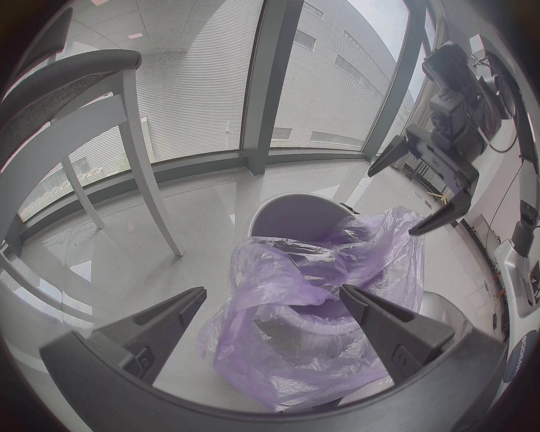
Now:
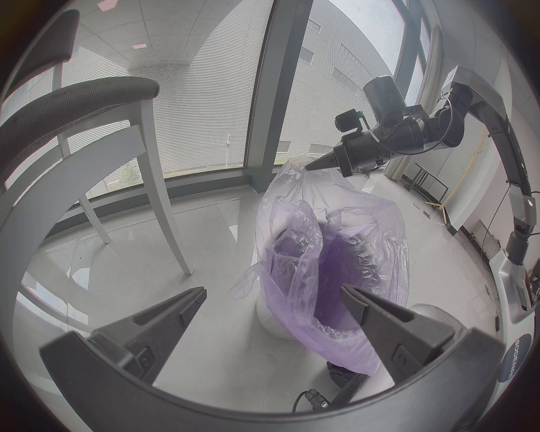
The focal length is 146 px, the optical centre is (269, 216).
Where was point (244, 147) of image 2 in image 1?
[240, 129]
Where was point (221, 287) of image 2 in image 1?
[211, 269]
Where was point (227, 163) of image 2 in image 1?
[225, 148]
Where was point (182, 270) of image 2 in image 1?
[172, 252]
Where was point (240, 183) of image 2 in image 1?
[236, 165]
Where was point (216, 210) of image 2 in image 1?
[211, 194]
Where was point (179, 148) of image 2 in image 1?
[175, 132]
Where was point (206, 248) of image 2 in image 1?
[199, 231]
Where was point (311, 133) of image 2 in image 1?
[311, 119]
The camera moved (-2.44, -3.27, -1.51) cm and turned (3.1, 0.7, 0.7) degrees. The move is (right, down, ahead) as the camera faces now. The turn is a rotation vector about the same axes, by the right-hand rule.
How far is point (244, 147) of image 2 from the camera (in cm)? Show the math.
In image 1: (240, 129)
Lens distortion: too large to triangulate
Depth ≈ 68.5 cm
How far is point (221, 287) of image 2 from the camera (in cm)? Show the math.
In image 1: (211, 269)
Lens distortion: too large to triangulate
Depth ≈ 37.3 cm
